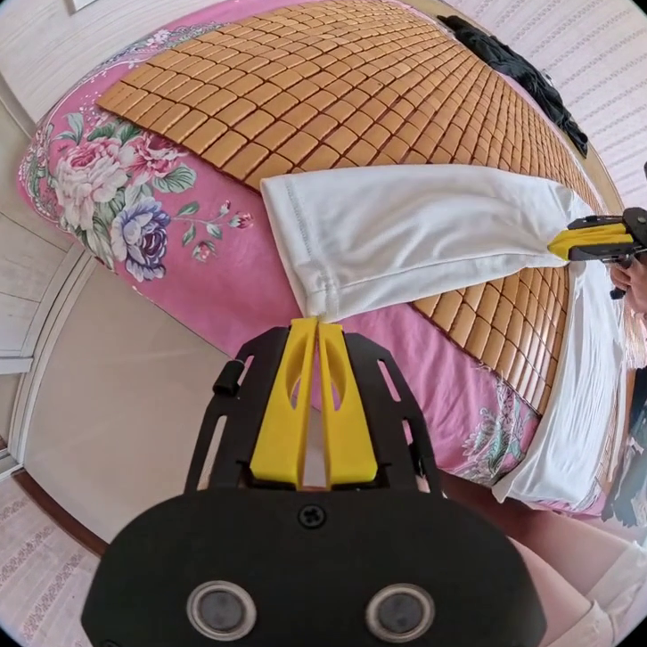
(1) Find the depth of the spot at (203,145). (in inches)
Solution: Approximately 7.5 in.
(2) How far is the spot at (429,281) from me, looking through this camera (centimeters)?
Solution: Approximately 23.2 cm.
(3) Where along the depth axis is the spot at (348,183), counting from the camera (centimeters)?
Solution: Approximately 21.5 cm.
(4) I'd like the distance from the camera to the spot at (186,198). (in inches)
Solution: Approximately 7.6 in.
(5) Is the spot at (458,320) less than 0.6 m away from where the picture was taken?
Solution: Yes.
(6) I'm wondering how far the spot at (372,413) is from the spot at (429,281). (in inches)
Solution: Approximately 7.6 in.
